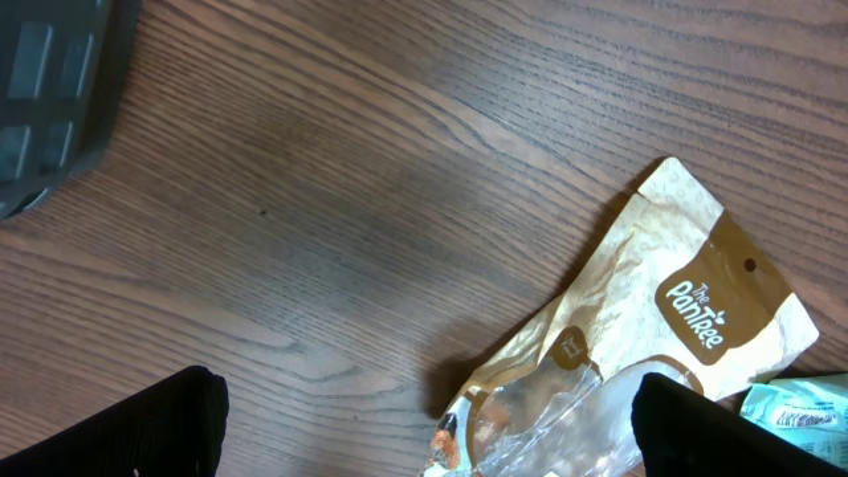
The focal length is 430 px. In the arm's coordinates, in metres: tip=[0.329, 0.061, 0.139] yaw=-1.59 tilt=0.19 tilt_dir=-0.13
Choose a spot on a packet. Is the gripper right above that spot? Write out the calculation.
Packet: at (679, 306)
Spot straight below the gripper: (417, 231)
Gap right in the picture ≈ 0.139 m
Gap up in the picture ≈ -0.035 m
Picture right, in the arm's axes = (cos(yaw), sin(yaw)) = (cos(-1.59), sin(-1.59)) = (-0.019, -1.000)
Picture up, in the arm's axes = (-sin(yaw), cos(yaw)) = (1.000, -0.019)
Move = gap right × picture right + gap up × picture up = 0.139 × (-0.019, -1.000) + (-0.035) × (1.000, -0.019) = (-0.038, -0.138) m
New position = tip + move = (0.329, 0.061) + (-0.038, -0.138) = (0.291, -0.077) m
Distance to move = √((-0.038)² + (-0.138)²) = 0.143 m
Lined up (within 0.02 m)? 0.143 ≥ 0.02, so no
